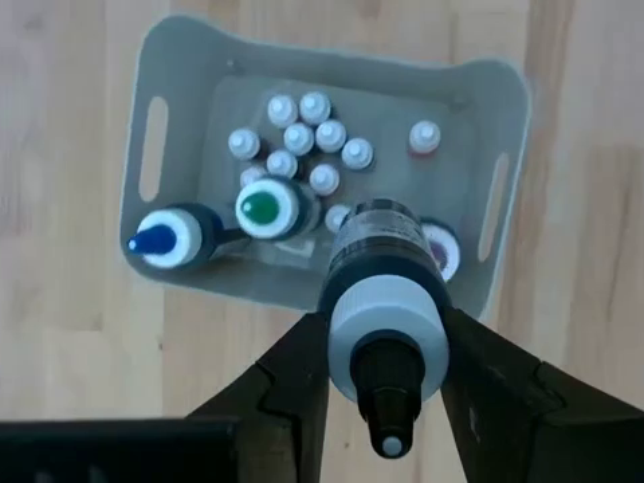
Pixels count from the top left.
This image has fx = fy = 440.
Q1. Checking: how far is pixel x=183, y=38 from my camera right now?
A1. around 28.9 cm

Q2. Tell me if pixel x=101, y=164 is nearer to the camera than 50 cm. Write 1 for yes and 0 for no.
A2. 1

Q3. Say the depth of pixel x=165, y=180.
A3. around 28.3 cm

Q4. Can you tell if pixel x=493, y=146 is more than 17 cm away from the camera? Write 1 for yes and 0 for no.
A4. 1

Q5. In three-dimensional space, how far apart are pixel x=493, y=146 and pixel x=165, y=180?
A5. around 21.3 cm

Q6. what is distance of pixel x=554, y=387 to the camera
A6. around 6.4 cm

